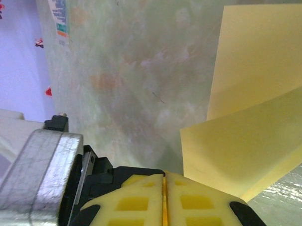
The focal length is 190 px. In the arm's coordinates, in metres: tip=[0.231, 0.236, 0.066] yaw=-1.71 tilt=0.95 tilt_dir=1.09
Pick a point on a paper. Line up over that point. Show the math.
Paper: at (259, 111)
Where the gripper would land: (231, 153)
Error right in the image ≈ 0.023 m
Error up in the image ≈ 0.032 m
Image right, in the arm's axes = (cos(yaw), sin(yaw)) = (cos(-1.71), sin(-1.71)) = (-0.139, -0.990)
Image up, in the arm's axes = (-sin(yaw), cos(yaw)) = (0.990, -0.139)
Move = error right × image right + error up × image up = 0.023 × (-0.139, -0.990) + 0.032 × (0.990, -0.139) = (0.028, -0.027) m
Target = tip + move = (0.231, 0.236) + (0.028, -0.027) = (0.259, 0.209) m
Length of the move = √(0.028² + (-0.027)²) = 0.039 m
Lined up to begin with (within 0.02 m)? 0.039 ≥ 0.02, so no
